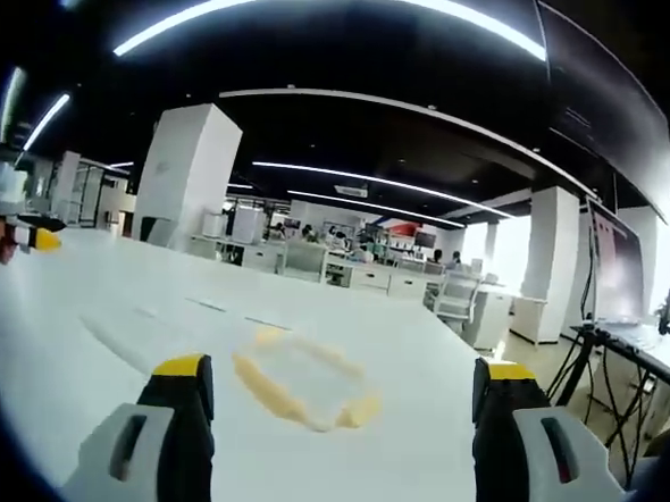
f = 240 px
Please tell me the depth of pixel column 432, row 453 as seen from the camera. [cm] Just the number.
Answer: 17.4
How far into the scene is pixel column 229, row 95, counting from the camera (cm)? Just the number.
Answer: 268.1
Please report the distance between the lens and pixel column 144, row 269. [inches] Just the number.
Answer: 25.0
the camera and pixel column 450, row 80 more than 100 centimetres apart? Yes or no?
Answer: Yes
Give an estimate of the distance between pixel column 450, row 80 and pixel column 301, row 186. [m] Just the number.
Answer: 3.807
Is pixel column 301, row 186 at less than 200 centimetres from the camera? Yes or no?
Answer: No
